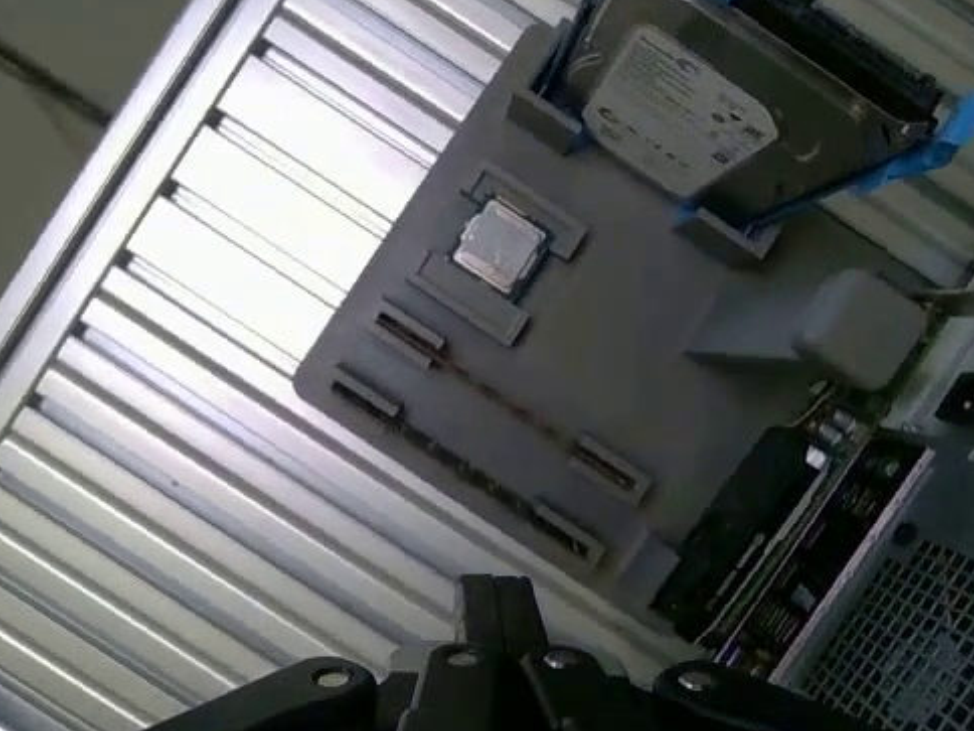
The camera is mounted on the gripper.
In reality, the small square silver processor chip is 3 cm wide.
